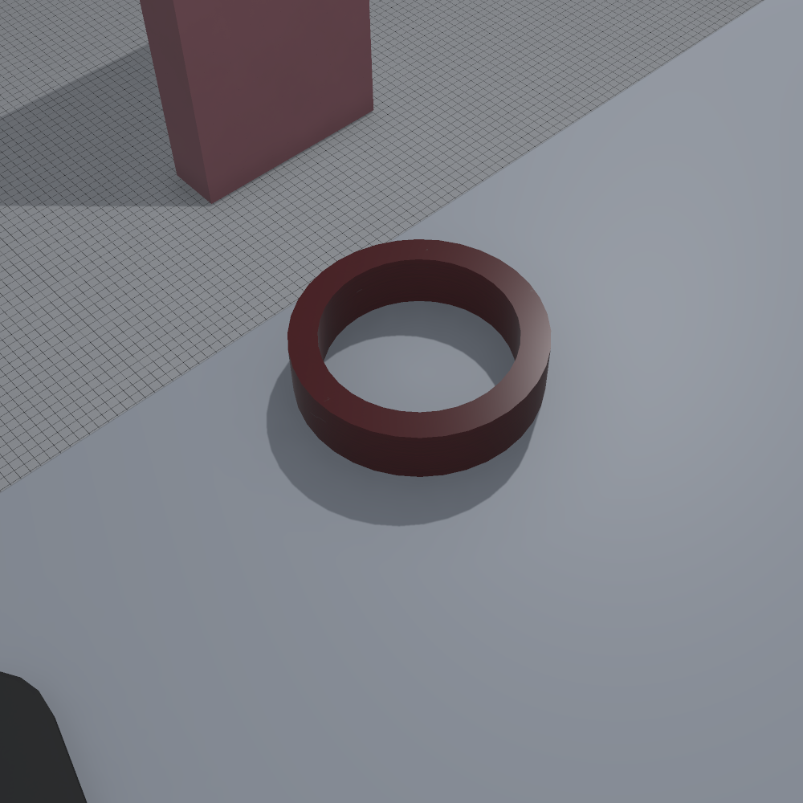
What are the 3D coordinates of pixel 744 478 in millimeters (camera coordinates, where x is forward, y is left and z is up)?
(427, -124, -28)

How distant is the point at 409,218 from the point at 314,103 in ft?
0.622

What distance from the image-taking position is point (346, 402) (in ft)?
1.381

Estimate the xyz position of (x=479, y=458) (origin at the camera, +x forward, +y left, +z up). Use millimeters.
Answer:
(430, -29, -21)

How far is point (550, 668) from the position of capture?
0.383m

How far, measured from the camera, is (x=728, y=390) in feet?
1.484

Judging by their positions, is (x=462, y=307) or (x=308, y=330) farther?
(x=462, y=307)

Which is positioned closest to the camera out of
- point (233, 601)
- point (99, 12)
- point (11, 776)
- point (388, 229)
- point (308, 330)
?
point (11, 776)

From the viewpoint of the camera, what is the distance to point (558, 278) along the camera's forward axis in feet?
1.609

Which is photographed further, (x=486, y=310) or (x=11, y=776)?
(x=486, y=310)

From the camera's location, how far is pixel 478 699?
0.376 m

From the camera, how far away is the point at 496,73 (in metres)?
1.582

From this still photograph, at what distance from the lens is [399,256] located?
18.34 inches

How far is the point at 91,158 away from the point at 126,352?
334 millimetres

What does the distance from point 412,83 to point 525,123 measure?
0.554 feet

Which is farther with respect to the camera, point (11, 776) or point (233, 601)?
point (233, 601)

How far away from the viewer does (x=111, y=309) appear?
132.7cm

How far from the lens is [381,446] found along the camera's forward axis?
41.8 centimetres

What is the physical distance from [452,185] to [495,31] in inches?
12.76

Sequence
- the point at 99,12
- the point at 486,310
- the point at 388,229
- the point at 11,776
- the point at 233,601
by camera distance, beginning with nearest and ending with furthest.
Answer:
the point at 11,776, the point at 233,601, the point at 486,310, the point at 388,229, the point at 99,12

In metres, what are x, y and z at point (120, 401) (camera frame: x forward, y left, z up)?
(1.245, 0.296, 0.000)

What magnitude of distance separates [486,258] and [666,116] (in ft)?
0.490

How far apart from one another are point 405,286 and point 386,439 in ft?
0.283
